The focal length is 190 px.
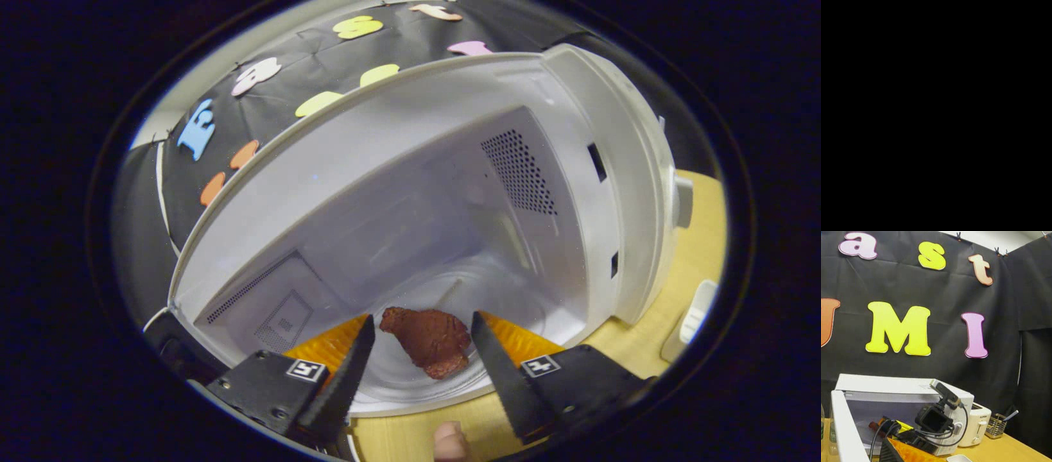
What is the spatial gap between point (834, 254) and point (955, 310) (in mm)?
745

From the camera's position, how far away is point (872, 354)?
828mm

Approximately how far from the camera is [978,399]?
107.4cm

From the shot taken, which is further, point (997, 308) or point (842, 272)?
point (997, 308)

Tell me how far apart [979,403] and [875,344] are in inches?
28.73

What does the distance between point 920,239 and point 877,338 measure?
31.09 inches

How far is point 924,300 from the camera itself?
0.998 metres

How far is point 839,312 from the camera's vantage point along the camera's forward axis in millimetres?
773

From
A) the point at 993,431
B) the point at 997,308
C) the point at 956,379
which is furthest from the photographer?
the point at 997,308

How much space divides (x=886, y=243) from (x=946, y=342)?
714 mm

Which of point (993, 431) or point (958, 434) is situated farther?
point (993, 431)

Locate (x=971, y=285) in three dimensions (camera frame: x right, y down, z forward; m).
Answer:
(0.262, -0.420, 1.134)

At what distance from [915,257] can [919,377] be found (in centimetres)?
76.9

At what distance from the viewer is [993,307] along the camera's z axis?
3.782 ft

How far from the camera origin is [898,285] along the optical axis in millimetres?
941

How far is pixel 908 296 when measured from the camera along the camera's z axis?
960 millimetres

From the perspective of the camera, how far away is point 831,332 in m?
0.741

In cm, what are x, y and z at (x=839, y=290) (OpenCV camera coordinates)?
(-44.1, -32.2, 78.7)

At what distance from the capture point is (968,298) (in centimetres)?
111.1

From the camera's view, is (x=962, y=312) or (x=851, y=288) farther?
(x=962, y=312)

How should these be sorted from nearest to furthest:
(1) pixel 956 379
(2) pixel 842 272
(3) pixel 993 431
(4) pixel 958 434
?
1. (4) pixel 958 434
2. (3) pixel 993 431
3. (2) pixel 842 272
4. (1) pixel 956 379

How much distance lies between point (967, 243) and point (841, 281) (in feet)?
3.257

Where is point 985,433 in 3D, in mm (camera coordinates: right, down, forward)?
(262, 402, 737)
